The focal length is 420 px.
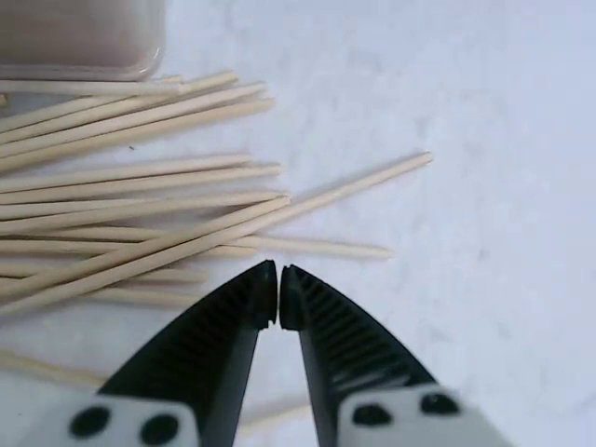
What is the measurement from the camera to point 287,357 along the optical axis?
179mm

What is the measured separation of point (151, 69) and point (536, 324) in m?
0.21

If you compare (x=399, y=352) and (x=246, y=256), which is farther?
(x=246, y=256)

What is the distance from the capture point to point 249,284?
0.412 ft

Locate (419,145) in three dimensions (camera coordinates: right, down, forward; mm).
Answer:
(56, -39, 209)

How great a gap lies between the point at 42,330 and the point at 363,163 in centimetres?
15.5

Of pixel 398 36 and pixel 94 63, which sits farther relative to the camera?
pixel 398 36

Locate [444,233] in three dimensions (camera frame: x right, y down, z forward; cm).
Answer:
(6.6, 0.5, 20.1)

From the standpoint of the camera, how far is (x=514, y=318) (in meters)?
0.20

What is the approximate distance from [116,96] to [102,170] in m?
0.03

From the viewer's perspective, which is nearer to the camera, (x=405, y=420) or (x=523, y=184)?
(x=405, y=420)

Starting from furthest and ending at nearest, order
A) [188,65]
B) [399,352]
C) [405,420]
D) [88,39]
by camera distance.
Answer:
[188,65]
[88,39]
[399,352]
[405,420]

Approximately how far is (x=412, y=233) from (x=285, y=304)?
3.65 inches

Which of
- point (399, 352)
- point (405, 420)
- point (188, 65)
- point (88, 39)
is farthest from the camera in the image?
point (188, 65)

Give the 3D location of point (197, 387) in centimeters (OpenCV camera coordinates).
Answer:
(-2.2, 3.3, 8.5)

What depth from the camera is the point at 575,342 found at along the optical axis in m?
0.20

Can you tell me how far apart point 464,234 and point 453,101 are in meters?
0.07

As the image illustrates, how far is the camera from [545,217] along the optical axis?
210mm

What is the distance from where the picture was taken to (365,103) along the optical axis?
20.9 centimetres

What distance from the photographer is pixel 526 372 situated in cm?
19.3

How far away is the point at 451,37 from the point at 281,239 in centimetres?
14.2

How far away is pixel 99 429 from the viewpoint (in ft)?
0.23

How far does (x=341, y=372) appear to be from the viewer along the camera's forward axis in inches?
3.51
